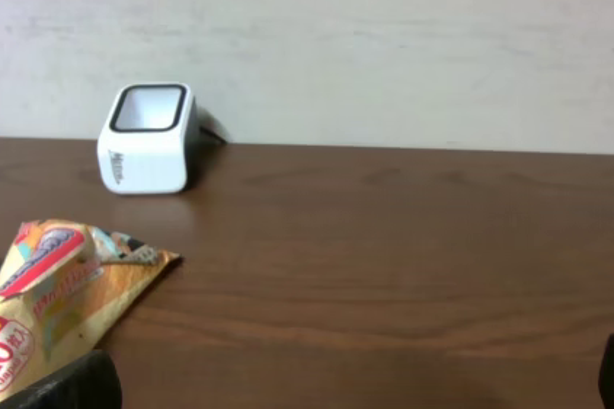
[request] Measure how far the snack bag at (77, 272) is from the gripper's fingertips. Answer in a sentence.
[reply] The distance separating the snack bag at (77, 272) from the fingertips is 27.7 cm.
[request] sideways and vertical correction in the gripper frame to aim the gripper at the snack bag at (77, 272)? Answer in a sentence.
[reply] The sideways and vertical offset from the gripper's axis to the snack bag at (77, 272) is 17.9 cm to the left and 9.1 cm down.
